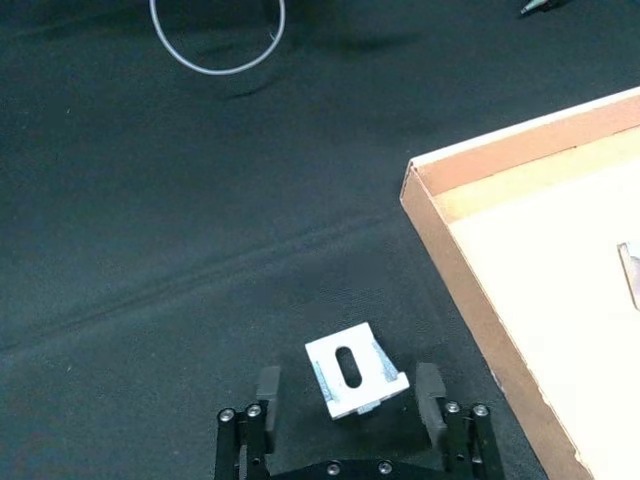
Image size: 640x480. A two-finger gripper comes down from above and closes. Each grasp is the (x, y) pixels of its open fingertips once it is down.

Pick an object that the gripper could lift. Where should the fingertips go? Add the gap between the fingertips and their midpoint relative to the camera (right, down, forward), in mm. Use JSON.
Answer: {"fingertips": [[295, 387], [404, 348]], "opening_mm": 57, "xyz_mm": [16, 62, 193]}

